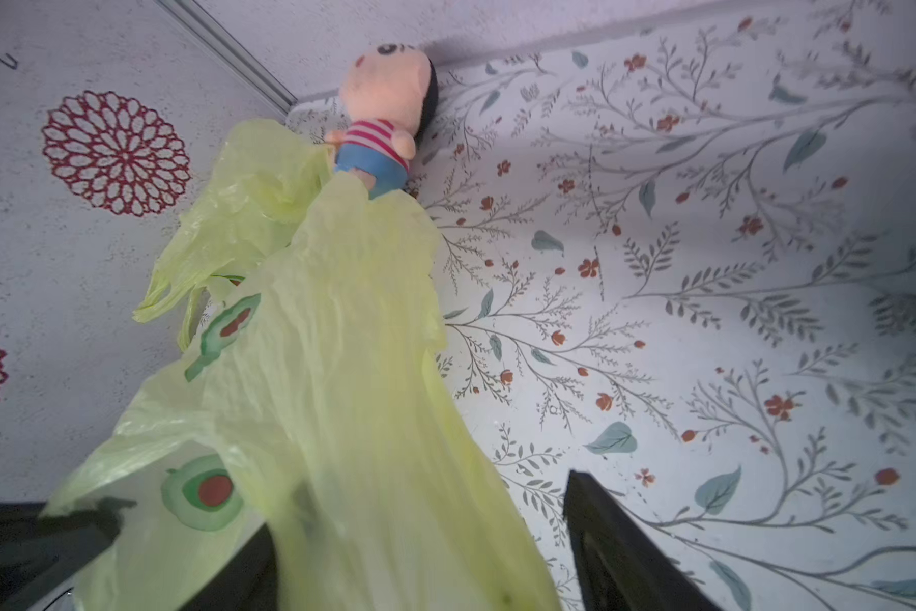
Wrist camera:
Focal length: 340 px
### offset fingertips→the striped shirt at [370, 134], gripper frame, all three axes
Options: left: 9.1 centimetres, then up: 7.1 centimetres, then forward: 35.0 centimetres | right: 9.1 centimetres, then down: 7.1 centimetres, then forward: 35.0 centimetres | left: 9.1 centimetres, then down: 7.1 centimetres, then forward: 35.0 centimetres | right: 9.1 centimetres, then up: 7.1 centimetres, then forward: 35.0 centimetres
left: 9.1 centimetres, then up: 7.1 centimetres, then forward: 35.0 centimetres

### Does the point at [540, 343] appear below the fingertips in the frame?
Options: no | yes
no

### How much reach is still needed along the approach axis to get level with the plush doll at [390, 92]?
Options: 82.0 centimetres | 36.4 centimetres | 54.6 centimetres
36.4 centimetres

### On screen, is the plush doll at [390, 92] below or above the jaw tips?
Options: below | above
above

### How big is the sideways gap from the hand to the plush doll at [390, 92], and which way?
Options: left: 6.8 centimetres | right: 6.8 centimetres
left: 6.8 centimetres

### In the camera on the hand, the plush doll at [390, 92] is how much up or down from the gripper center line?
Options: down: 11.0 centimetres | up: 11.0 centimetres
up: 11.0 centimetres

